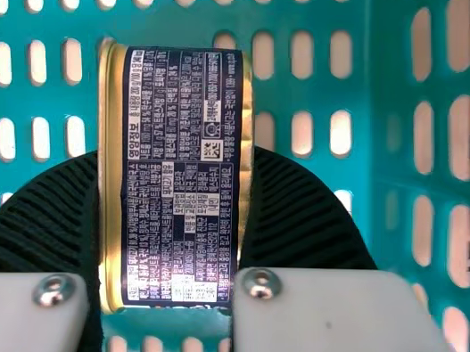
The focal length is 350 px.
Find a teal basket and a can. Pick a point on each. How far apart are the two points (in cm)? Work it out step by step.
Teal basket: pixel (379, 109), depth: about 15.6 cm
Can: pixel (176, 148), depth: about 10.7 cm
Offset in the image plane: about 9.0 cm
Depth offset = 15.6 - 10.7 = 4.9 cm
Total distance = sqrt(offset in the image plane^2 + depth offset^2) = sqrt(9.0^2 + 4.9^2) = 10.2 cm
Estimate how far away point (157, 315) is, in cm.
17.4
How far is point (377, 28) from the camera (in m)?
0.16
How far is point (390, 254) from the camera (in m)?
0.15
